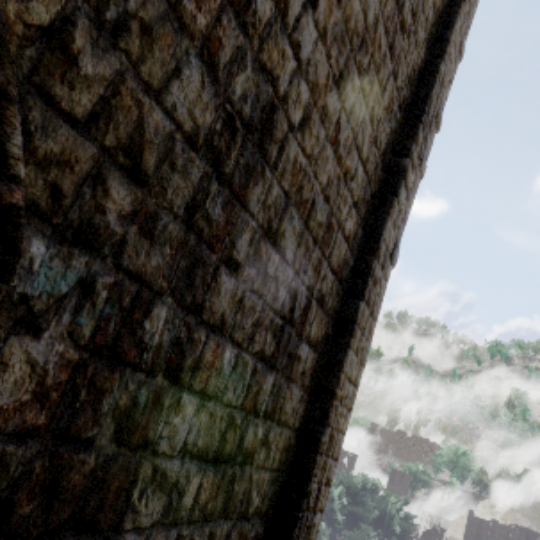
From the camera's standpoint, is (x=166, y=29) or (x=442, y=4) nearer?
(x=166, y=29)

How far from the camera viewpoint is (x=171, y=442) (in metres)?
4.64

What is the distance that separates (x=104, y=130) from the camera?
10.00 ft

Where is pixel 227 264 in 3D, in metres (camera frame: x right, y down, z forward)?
(-0.33, -0.07, 4.69)

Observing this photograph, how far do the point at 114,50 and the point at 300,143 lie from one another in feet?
8.88

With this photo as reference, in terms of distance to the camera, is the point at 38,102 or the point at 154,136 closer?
the point at 38,102

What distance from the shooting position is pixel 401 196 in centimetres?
855

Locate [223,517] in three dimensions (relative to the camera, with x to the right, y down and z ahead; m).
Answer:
(-0.40, 2.28, 5.95)

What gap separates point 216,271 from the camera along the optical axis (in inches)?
180

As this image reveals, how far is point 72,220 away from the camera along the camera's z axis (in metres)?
3.06

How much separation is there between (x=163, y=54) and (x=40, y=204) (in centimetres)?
113

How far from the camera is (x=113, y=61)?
2935mm

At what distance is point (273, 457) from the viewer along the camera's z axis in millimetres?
6873

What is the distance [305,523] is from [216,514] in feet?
7.53

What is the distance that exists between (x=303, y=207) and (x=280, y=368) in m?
1.77

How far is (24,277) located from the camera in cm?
290

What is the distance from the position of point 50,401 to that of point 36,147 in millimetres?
1395

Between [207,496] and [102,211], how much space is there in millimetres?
3233

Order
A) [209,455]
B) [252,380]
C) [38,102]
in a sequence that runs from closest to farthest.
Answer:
1. [38,102]
2. [209,455]
3. [252,380]

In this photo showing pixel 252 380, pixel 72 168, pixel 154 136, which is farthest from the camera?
pixel 252 380

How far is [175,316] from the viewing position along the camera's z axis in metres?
4.20

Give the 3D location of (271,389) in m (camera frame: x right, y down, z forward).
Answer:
(0.04, 1.21, 6.33)

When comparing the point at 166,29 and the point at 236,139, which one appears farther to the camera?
the point at 236,139
